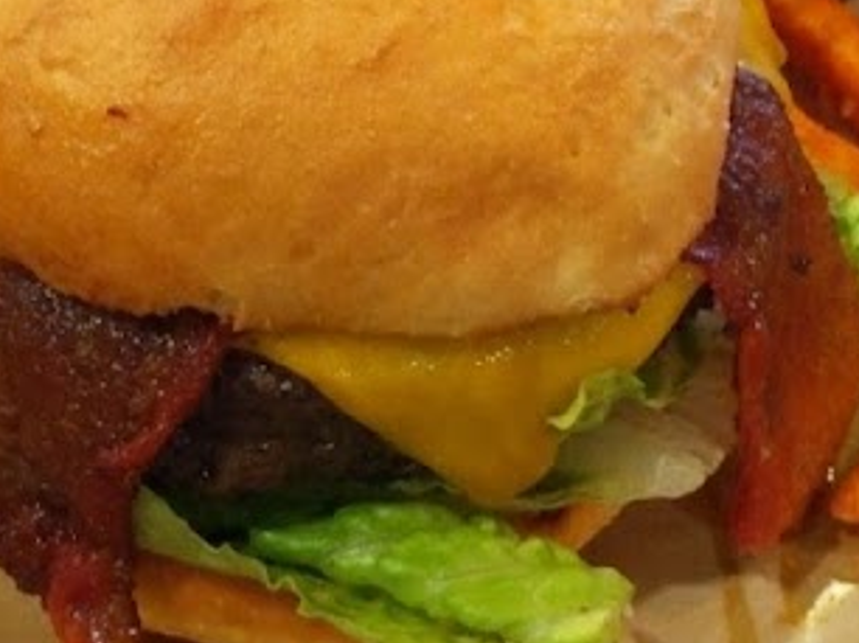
Q: What is the Euclidean distance between the cheese slice seen at (481, 386) and the top bun seen at (313, 12)?
A: Roughly 4.8cm.
Q: What distance separates the burger from the camera?
A: Roughly 44.2cm.
